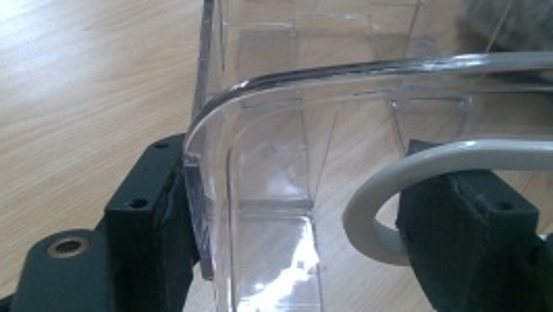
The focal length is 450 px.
which one closer to camera, point (36, 19) or point (140, 144)?
a. point (36, 19)
b. point (140, 144)
b. point (140, 144)
how far away is point (161, 69) from the camera in this shot
a. 206 millimetres
b. 293 millimetres
b. 293 millimetres
What's the depth to point (88, 34)?
a. 1025 millimetres
b. 567 millimetres
c. 314 millimetres
d. 1852 millimetres
c. 314 millimetres
Check whether point (456, 250) lies at a greater depth than point (186, 88).
a. Yes
b. No
b. No
Let me know the depth of point (148, 119).
a. 59 millimetres
b. 125 millimetres
c. 263 millimetres
c. 263 millimetres
I need the actual distance from point (186, 88) to point (148, 119), not the on-screen one.
a. 88 millimetres
b. 54 millimetres
c. 34 millimetres
d. 21 millimetres
c. 34 millimetres
Please estimate how far point (161, 69) lies from point (140, 144).
a. 65 millimetres
b. 40 millimetres
c. 25 millimetres
a. 65 millimetres
